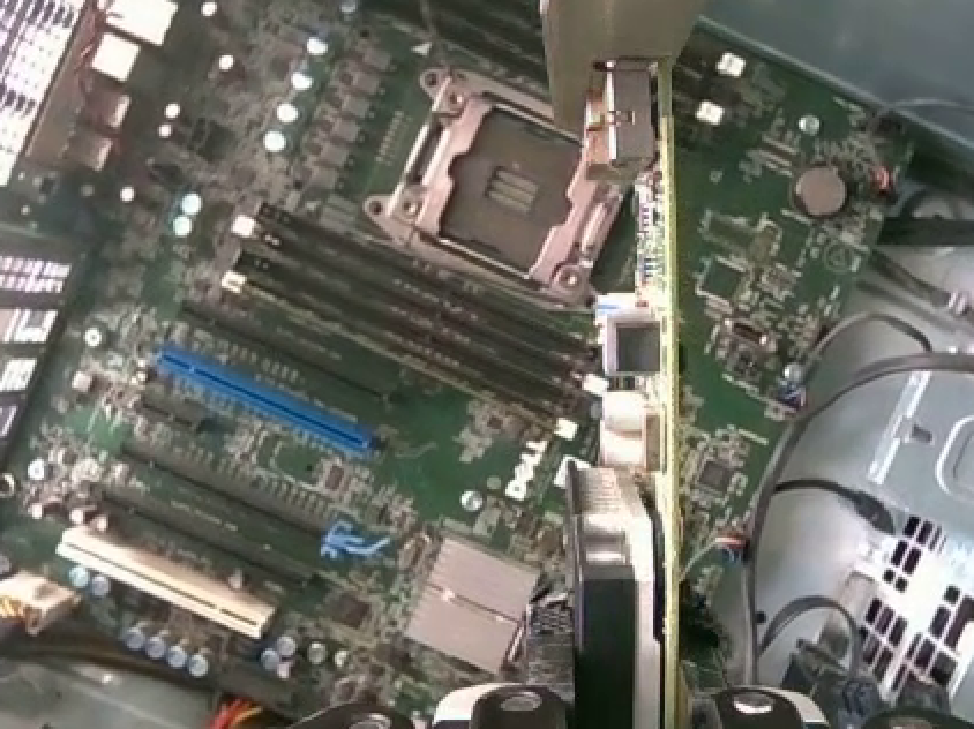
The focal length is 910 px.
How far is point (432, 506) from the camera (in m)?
0.369
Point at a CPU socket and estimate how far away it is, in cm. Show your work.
Pixel: (495, 199)
Edge pixels: (414, 151), (608, 231)
Span in pixels = sqrt((608 - 414)^2 + (231 - 151)^2) = 210 px
True span: about 8.4 cm
Distance = focal length * true span / span in pixels = 910 * 8.4 / 210 = 36.4 cm
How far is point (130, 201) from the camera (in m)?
0.359
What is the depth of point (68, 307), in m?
0.360
